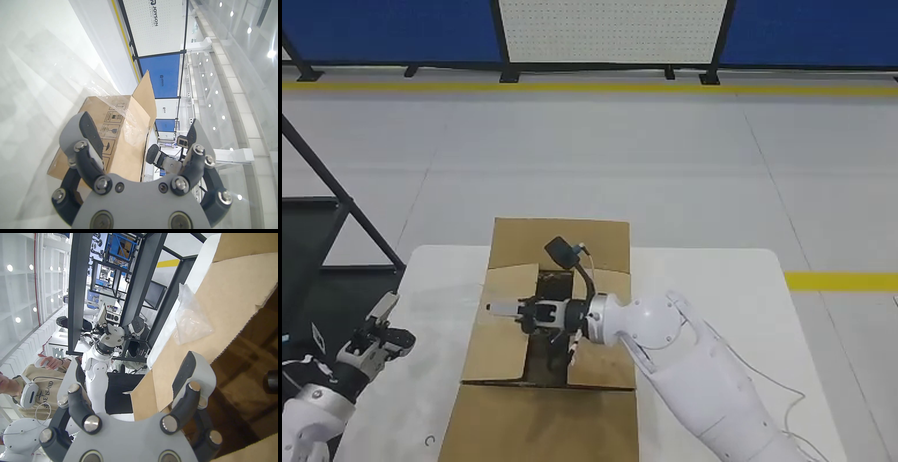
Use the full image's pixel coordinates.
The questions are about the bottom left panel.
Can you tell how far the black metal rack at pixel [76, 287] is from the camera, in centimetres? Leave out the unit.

47.9

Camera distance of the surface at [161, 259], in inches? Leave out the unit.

67.3

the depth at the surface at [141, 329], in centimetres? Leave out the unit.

30.1

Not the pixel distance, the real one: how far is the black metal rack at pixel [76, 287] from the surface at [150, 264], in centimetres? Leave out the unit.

37.3

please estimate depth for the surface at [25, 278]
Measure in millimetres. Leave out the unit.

3092

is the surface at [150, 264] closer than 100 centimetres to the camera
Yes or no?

Yes.

